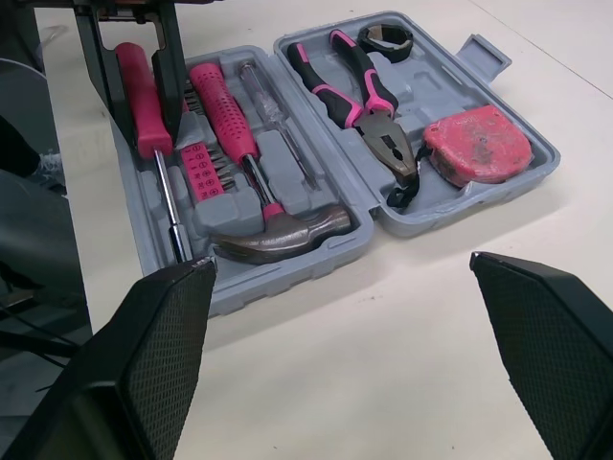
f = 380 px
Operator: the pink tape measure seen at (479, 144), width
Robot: 6.1cm
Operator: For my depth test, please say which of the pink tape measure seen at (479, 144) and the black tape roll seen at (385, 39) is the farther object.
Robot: The black tape roll
